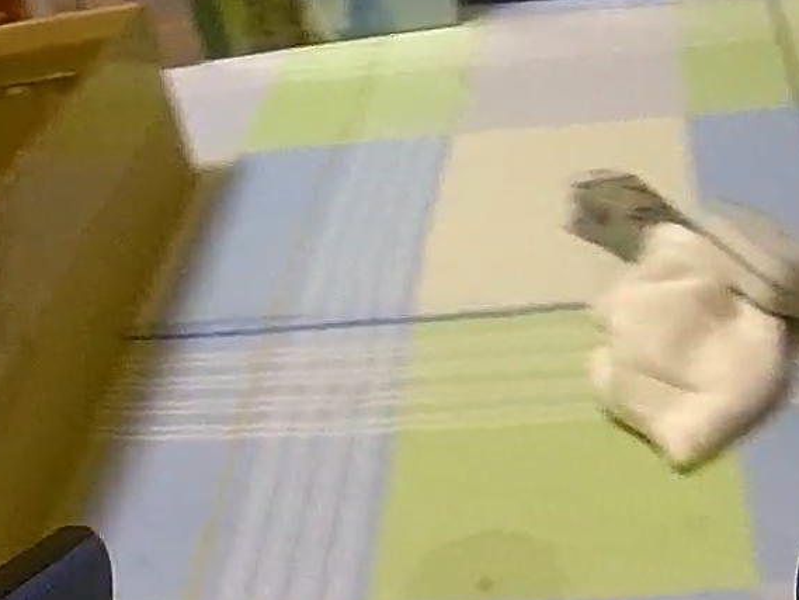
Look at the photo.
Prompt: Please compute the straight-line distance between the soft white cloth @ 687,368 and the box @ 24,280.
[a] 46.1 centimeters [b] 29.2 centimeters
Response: b

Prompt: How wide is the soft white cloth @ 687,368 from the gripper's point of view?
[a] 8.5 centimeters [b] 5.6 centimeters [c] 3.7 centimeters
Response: a

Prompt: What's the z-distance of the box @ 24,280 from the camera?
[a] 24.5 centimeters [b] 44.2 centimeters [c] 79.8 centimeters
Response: b

